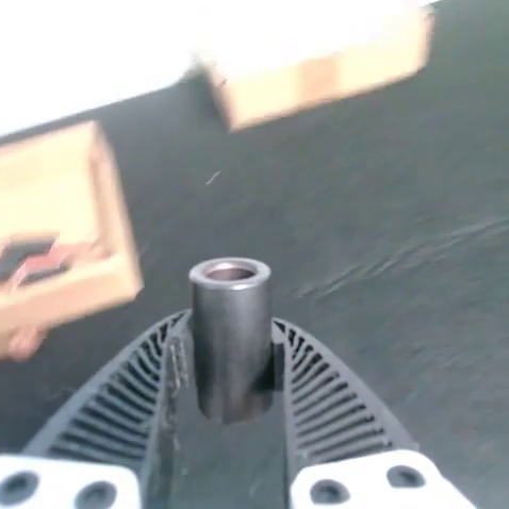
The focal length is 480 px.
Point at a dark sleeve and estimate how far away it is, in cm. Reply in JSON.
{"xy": [229, 354], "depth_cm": 11.2}
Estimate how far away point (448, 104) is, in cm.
41.4
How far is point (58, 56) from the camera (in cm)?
45.2
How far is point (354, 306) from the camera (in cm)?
31.3
